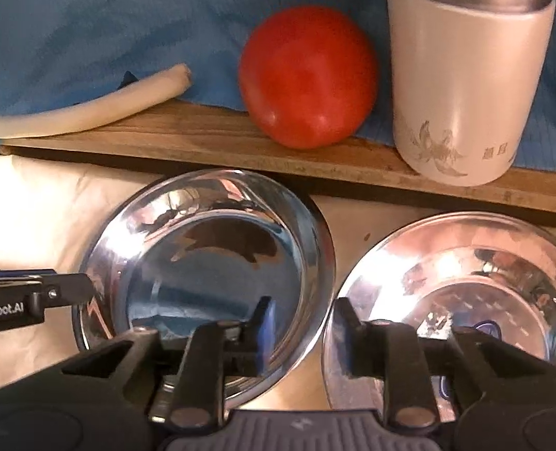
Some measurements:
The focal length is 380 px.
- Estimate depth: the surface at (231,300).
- 19.9 centimeters
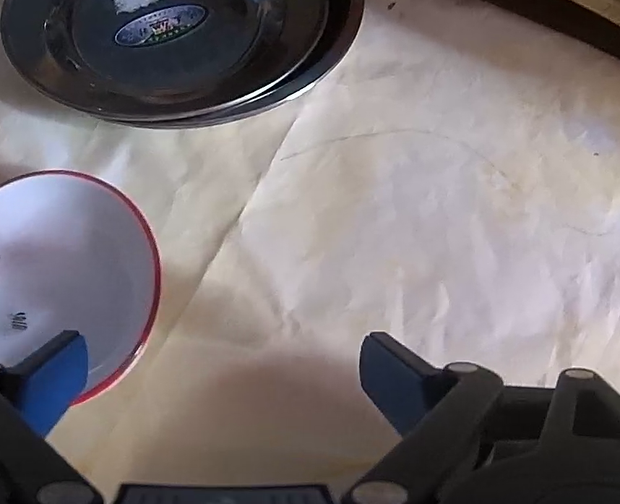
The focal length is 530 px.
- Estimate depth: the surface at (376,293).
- 20.3 centimeters
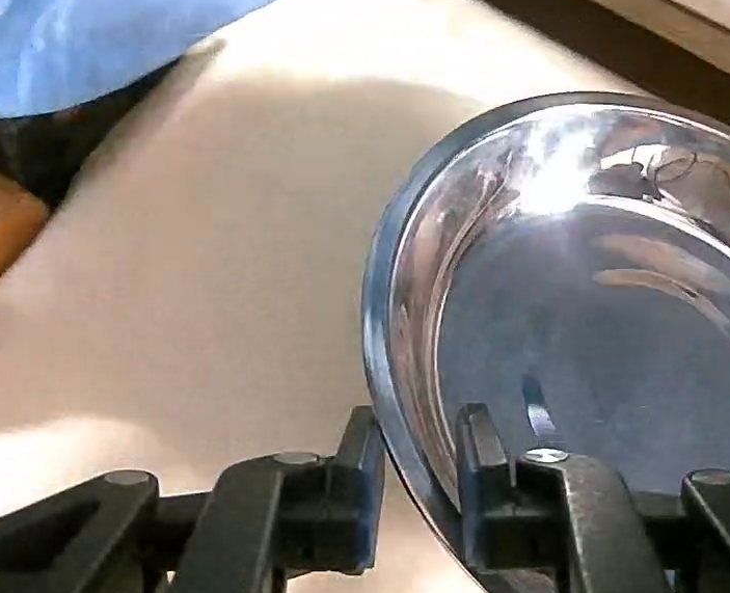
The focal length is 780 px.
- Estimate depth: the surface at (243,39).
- 26.0 centimeters
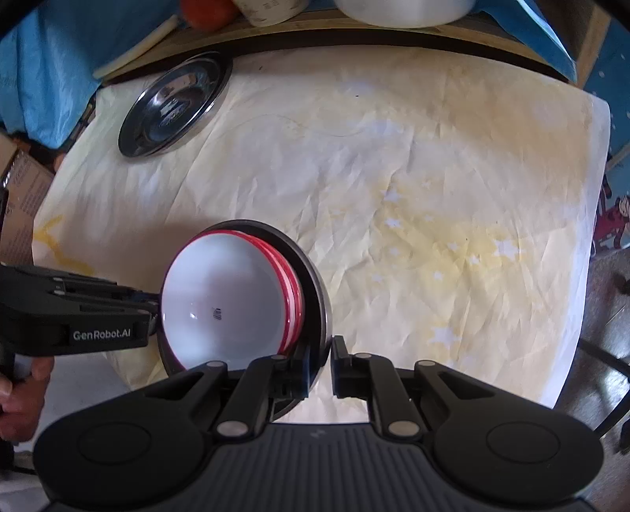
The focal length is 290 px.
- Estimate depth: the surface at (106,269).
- 28.1 centimeters
